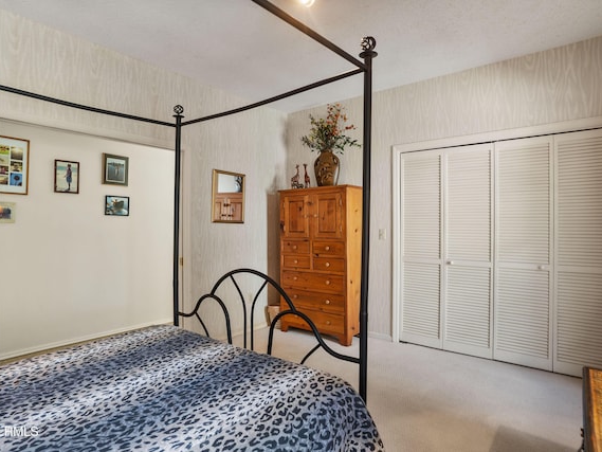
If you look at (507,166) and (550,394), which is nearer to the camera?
(550,394)

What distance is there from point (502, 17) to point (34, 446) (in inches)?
125

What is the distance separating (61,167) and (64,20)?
1.70 m

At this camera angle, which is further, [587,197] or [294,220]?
[294,220]

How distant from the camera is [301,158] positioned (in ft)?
14.2

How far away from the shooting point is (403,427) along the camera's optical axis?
2.08m

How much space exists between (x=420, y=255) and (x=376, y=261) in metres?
0.46

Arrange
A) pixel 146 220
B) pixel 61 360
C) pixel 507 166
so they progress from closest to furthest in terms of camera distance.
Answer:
pixel 61 360 → pixel 507 166 → pixel 146 220

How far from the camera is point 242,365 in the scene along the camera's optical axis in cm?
144

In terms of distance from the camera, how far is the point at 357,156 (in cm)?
388

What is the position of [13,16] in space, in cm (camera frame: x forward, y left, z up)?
(228, 190, 138)

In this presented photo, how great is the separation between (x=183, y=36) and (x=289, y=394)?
2537mm

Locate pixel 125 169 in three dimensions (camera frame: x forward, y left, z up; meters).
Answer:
(4.10, 2.06, 0.66)

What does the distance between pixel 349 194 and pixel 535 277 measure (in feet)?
5.68

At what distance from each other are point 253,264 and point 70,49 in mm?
2531

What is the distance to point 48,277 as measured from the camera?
3.52 metres

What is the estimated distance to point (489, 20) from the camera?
2.41m

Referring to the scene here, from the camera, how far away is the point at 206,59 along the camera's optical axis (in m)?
2.95

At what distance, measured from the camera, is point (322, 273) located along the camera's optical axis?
3.65 meters

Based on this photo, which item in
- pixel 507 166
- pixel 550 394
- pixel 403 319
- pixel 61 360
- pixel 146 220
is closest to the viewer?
pixel 61 360

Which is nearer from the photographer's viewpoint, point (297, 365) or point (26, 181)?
point (297, 365)

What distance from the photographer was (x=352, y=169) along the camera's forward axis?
3.91 m

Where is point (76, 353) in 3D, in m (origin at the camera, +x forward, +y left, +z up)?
(1.54, 0.99, -0.56)
